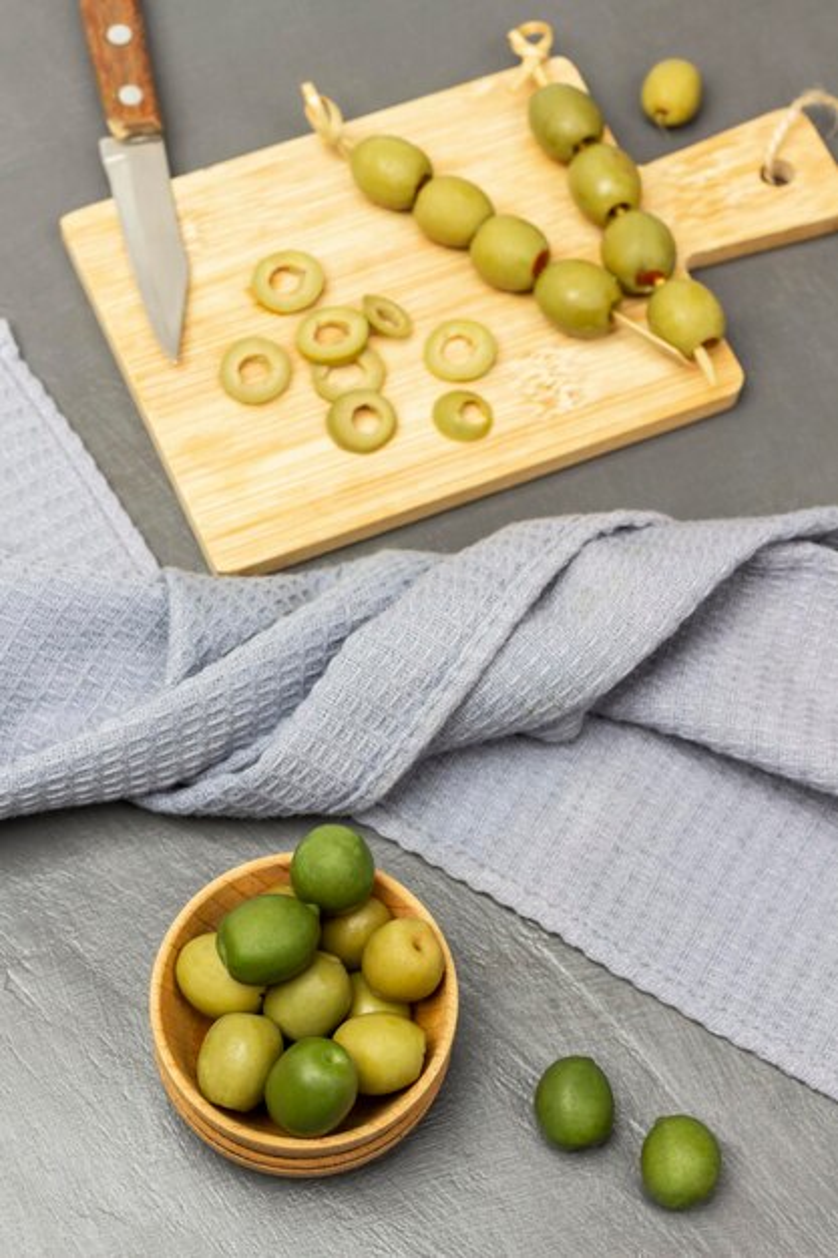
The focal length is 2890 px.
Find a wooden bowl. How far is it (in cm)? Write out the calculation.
Pixel: (258, 1126)
Opposite edges: (165, 937), (394, 1142)
Apparent size = √((394 − 165)² + (1142 − 937)²) = 307 px
Physical size ≈ 8.1 cm
Depth = focal length × physical size ÷ apparent size = 2890 × 8.1 ÷ 307 = 76.3 cm
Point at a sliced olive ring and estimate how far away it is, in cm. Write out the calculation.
Pixel: (338, 388)
Opposite edges: (314, 384), (384, 366)
Apparent size = √((384 − 314)² + (384 − 366)²) = 72 px
Physical size ≈ 2.2 cm
Depth = focal length × physical size ÷ apparent size = 2890 × 2.2 ÷ 72 = 88.3 cm
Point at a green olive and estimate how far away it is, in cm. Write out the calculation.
Pixel: (680, 1162)
Opposite edges: (680, 1208), (682, 1114)
Apparent size = √((682 − 680)² + (1208 − 1114)²) = 94 px
Physical size ≈ 2.5 cm
Depth = focal length × physical size ÷ apparent size = 2890 × 2.5 ÷ 94 = 76.9 cm
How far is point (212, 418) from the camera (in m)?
0.879
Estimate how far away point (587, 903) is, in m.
0.819
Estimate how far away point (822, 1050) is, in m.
0.807
